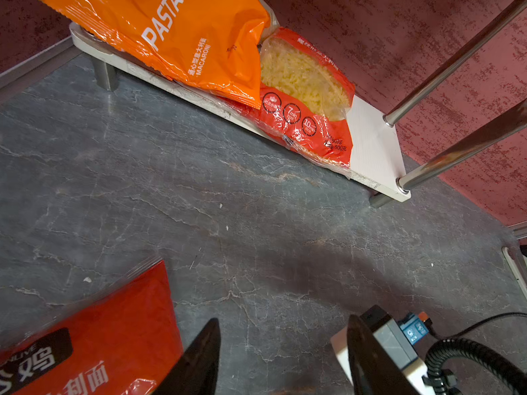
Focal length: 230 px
### Taking leftward in the camera view as positive, is the sideways position of the red spaghetti pack seen at (104, 355) minus that of the gripper positive or negative?
Positive

### Would turning the camera right swing it away from or toward the red spaghetti pack seen at (104, 355)?
Away from

